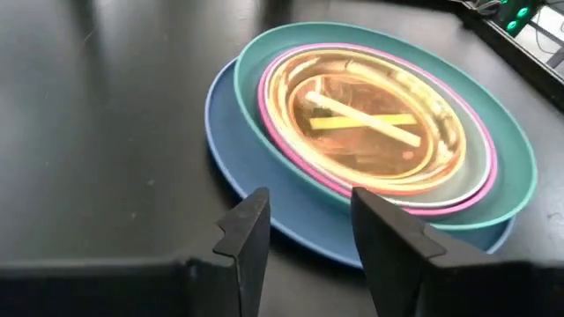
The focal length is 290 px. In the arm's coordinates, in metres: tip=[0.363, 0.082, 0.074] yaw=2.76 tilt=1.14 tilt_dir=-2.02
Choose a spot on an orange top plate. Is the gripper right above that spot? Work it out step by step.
Orange top plate: at (371, 132)
Spot straight below the gripper: (277, 289)
Gap right in the picture: about 0.072 m
Gap up in the picture: about 0.121 m
Picture right, in the arm's axes = (cos(yaw), sin(yaw)) = (cos(2.76), sin(2.76)) = (-0.928, 0.372)
Picture up, in the arm's axes = (-sin(yaw), cos(yaw)) = (-0.372, -0.928)
Move = gap right * picture right + gap up * picture up = 0.072 * (-0.928, 0.372) + 0.121 * (-0.372, -0.928) = (-0.112, -0.086) m
Goal = tip + move = (0.363, 0.082) + (-0.112, -0.086) = (0.251, -0.004) m
Distance to move = sqrt((-0.112)^2 + (-0.086)^2) = 0.141 m
Lined up (within 0.02 m)? 0.141 >= 0.02, so no
